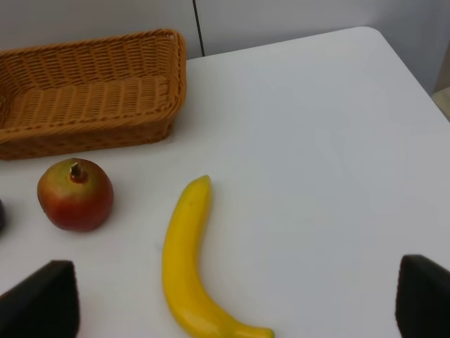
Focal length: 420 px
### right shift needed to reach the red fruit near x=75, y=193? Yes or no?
no

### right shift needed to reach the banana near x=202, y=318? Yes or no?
no

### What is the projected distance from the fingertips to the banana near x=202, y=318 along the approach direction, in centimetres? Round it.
18 centimetres

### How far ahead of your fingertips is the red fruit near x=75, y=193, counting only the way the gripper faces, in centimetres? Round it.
27 centimetres

